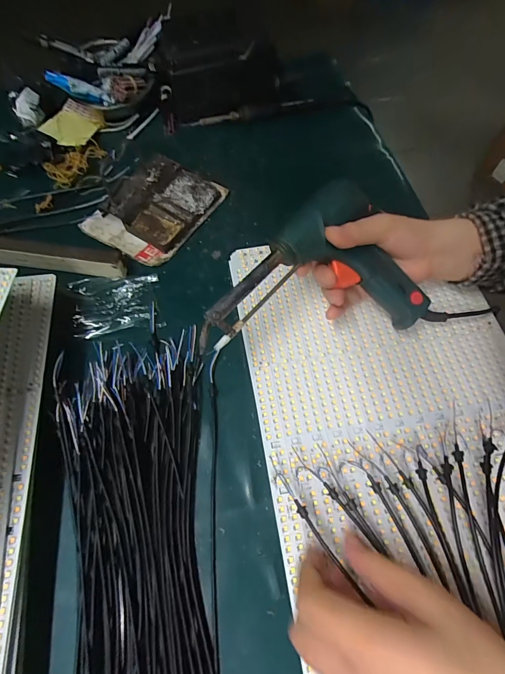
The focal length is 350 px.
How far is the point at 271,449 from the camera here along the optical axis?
0.299 m

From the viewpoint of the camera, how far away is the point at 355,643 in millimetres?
176

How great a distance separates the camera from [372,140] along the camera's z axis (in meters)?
0.508

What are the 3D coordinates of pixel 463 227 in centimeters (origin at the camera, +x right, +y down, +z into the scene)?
(19.0, -9.8, 31.8)

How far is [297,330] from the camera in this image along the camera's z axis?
34.8 centimetres

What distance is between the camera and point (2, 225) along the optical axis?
1.374 feet

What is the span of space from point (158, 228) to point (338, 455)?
317mm

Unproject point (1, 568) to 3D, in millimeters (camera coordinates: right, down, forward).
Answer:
(-171, 158, 240)

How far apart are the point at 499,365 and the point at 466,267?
0.316ft

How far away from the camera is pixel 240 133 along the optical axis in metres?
0.493

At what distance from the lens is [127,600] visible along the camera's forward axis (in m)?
0.257

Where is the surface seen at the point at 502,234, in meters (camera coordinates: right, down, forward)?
(0.226, -0.092, 0.319)

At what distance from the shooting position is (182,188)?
0.447 metres

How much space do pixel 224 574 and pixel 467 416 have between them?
240 mm

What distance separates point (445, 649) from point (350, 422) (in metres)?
0.158

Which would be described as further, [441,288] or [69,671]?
[441,288]

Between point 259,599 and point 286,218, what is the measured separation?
0.384 m

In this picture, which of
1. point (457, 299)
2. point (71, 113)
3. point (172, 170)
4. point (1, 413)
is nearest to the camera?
point (1, 413)

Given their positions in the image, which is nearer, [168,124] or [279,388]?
[279,388]

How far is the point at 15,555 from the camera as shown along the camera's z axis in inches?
9.68

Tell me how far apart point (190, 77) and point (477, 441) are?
0.537 meters

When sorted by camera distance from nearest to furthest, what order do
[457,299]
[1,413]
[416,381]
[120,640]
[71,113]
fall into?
[120,640] → [1,413] → [416,381] → [457,299] → [71,113]
